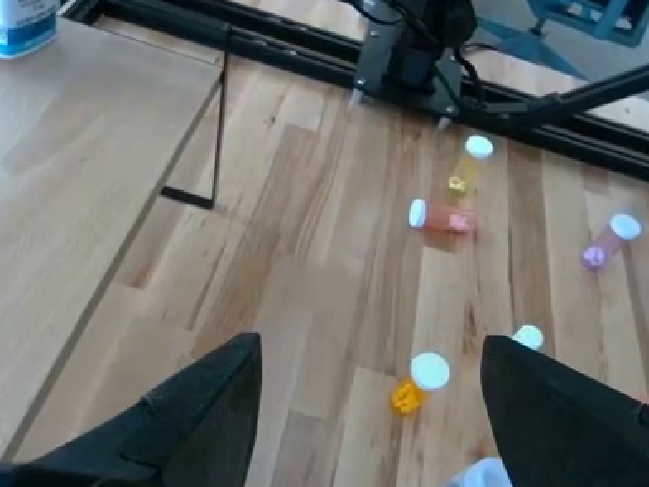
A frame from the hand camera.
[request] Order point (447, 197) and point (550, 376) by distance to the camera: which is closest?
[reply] point (550, 376)
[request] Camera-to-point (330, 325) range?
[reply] 446 millimeters
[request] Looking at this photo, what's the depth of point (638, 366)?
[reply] 483 millimeters
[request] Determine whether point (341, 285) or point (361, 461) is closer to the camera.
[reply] point (361, 461)
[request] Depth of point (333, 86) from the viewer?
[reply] 645 millimeters
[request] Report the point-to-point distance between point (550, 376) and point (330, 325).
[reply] 367 millimeters
